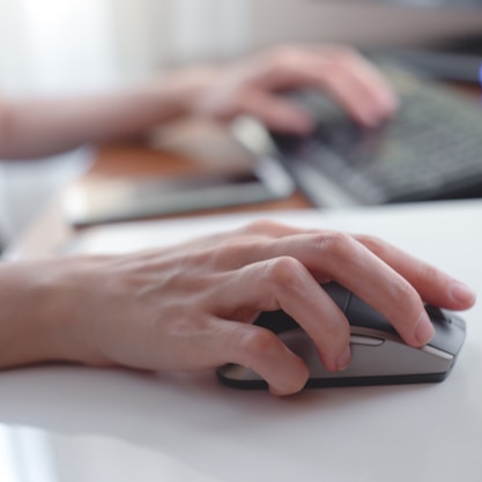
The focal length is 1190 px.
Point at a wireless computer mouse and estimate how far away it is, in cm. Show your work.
Position in the image: (364, 348)
Edge pixels: (216, 371), (461, 343)
Span in pixels = sqrt((461 - 216)^2 + (371 - 343)^2) = 247 px
Physical span: about 11.7 cm
Depth = focal length * physical span / span in pixels = 1190 * 11.7 / 247 = 56.4 cm
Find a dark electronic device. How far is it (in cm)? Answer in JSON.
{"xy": [415, 149], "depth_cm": 76.4}
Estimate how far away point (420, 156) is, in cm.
75.3
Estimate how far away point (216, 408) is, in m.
0.558
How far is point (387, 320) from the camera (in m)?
0.563
